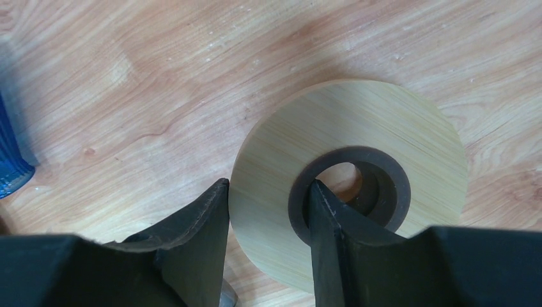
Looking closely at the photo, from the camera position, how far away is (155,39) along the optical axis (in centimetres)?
16.4

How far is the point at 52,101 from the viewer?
7.43 inches

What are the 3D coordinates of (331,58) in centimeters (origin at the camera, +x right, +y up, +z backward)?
(3.5, 5.2, -15.2)

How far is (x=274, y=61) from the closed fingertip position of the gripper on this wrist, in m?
0.071

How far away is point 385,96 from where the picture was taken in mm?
124

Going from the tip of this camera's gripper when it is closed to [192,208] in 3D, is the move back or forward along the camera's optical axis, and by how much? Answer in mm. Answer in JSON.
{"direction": "back", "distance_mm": 50}

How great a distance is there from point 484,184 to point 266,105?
0.446 ft

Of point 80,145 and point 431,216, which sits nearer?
point 431,216

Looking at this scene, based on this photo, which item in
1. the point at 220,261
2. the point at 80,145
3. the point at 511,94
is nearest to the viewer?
the point at 220,261

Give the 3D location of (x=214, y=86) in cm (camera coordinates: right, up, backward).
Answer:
(-3.3, 4.0, -16.7)

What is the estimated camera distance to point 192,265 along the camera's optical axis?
0.077 m

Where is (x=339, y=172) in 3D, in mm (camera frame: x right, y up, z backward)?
(43, -13, -168)

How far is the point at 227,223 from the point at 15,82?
184mm

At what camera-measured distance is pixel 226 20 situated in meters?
0.155

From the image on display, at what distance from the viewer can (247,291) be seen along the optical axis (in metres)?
0.211

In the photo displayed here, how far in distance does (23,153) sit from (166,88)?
13.3 centimetres

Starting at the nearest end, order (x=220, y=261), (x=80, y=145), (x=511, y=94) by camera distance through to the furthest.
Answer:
(x=220, y=261) < (x=511, y=94) < (x=80, y=145)

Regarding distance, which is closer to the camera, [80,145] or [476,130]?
[476,130]

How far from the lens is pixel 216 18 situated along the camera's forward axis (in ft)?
0.509

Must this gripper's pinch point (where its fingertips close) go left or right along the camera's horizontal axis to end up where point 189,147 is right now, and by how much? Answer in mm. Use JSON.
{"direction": "left", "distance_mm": 46}

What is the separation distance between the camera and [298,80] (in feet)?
0.519

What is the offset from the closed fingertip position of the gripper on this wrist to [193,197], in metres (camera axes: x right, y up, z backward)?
(-0.047, -0.014, -0.044)

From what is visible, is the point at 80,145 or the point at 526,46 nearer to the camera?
the point at 526,46

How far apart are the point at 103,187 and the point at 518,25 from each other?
0.888 ft

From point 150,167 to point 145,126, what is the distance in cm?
3.0

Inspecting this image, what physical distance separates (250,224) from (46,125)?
169 millimetres

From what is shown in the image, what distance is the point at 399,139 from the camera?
13.0 centimetres
